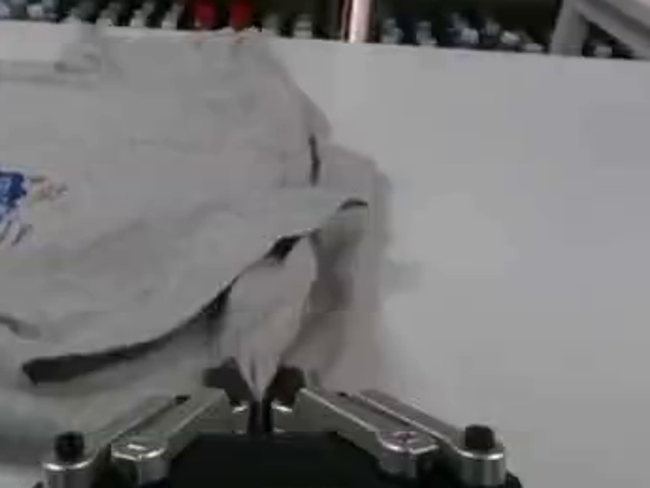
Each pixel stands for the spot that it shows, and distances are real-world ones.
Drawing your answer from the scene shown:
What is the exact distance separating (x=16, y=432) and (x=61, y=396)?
19 mm

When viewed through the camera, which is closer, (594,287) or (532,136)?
(594,287)

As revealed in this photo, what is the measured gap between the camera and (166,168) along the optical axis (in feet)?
1.121

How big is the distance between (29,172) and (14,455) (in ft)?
0.582

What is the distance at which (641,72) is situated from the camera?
1.977ft

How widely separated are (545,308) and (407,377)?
0.284 ft

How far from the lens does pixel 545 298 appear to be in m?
0.307

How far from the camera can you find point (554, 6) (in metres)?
1.471

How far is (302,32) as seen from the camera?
52.87 inches

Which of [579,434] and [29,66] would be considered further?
[29,66]

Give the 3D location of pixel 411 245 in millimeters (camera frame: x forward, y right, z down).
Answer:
(330, 43, 1)

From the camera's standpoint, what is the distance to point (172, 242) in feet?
0.950

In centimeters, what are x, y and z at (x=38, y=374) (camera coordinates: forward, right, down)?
(22.1, -10.7, 4.9)

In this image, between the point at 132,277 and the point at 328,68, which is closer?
the point at 132,277

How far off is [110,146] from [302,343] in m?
0.184

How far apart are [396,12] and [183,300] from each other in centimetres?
136.0

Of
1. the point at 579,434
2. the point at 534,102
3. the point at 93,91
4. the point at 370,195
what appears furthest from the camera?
the point at 534,102

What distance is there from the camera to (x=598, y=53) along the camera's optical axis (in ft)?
4.532

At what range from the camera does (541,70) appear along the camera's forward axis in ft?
1.905

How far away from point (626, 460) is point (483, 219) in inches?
6.10

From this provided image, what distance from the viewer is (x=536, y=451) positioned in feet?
0.760

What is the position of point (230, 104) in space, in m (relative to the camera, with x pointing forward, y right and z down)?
(0.414, -0.064, -0.093)

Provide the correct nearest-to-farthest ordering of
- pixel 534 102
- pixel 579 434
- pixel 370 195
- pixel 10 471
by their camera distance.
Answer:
pixel 10 471 → pixel 579 434 → pixel 370 195 → pixel 534 102
